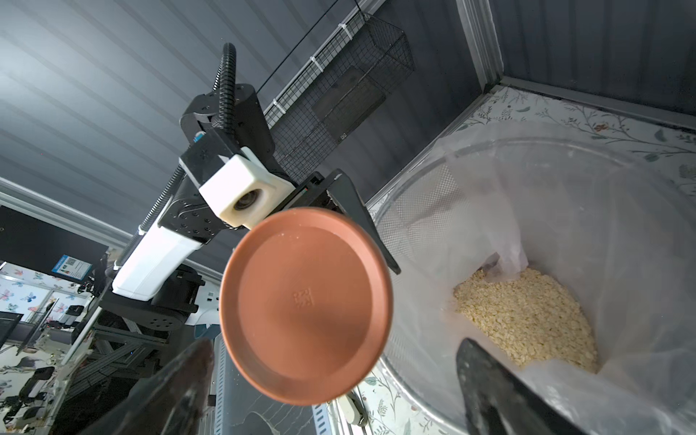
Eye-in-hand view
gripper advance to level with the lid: 1.4 cm
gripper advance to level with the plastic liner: 19.2 cm
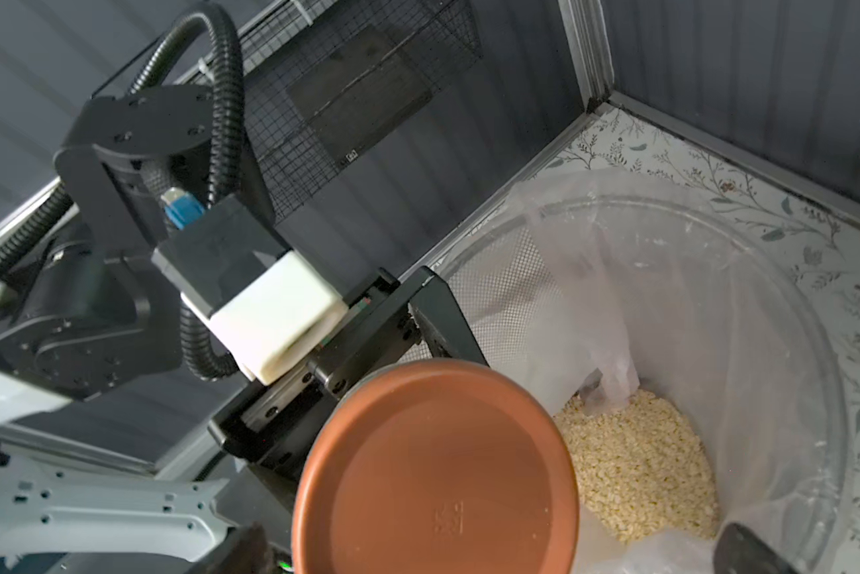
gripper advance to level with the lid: 1.8 cm
